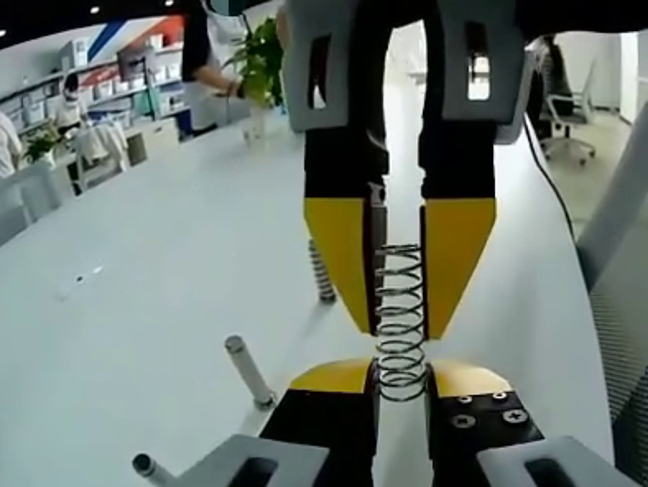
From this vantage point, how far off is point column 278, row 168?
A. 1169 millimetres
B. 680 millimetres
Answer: B
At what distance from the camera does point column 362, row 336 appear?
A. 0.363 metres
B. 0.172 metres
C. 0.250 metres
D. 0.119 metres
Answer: C
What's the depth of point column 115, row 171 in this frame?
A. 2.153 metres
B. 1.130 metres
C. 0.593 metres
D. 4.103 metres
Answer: A
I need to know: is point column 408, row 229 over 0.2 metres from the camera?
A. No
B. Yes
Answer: B
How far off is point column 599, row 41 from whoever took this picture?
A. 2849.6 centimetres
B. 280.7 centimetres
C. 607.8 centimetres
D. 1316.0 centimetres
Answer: B
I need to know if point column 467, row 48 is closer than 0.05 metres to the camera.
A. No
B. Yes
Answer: A
